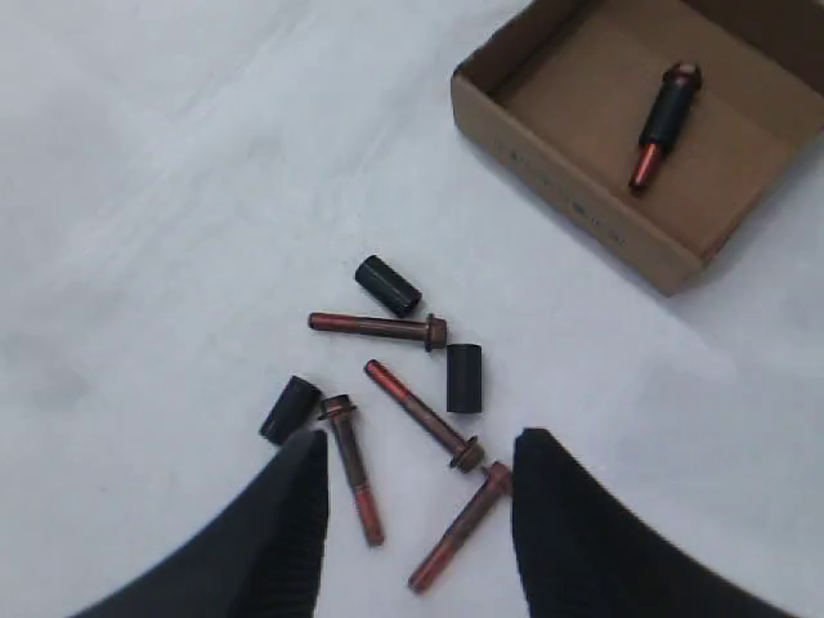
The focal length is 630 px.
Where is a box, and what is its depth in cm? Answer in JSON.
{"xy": [580, 213], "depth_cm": 32.7}
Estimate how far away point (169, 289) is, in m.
0.36
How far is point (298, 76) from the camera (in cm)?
39.4
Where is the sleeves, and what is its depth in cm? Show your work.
Location: (464, 376)
Opposite edges: (464, 344), (464, 413)
Size in the image = 413 − 344 = 69 px
Actual size ≈ 3.4 cm
Distance = focal length × actual size ÷ size in the image = 630 × 3.4 ÷ 69 = 31.0 cm
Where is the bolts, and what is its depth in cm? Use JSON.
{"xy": [376, 328], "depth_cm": 33.5}
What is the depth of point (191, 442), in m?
0.34
